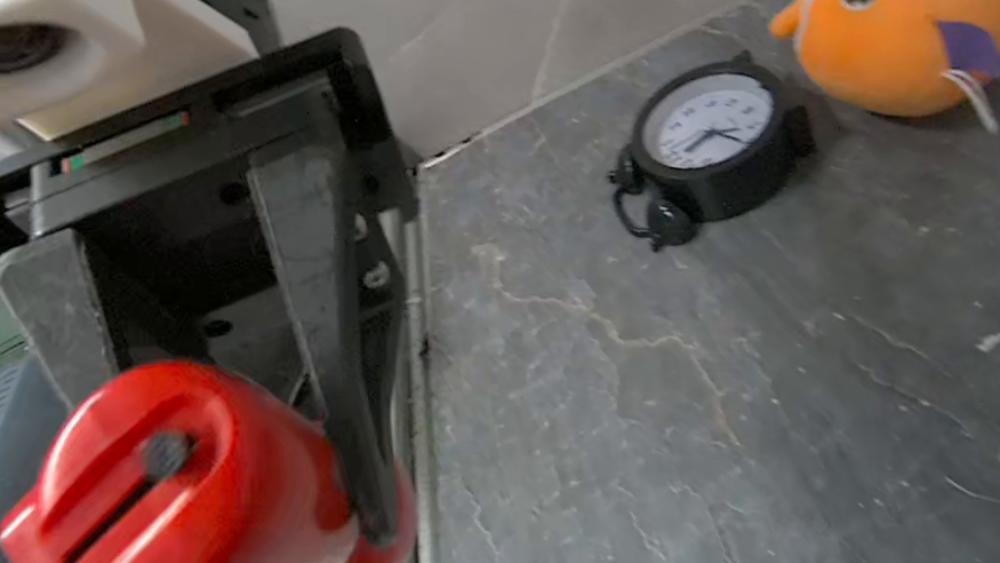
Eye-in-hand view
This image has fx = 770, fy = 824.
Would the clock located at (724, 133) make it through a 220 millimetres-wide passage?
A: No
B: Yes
B: Yes
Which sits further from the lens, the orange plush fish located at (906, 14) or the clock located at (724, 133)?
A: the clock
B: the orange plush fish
A: the clock
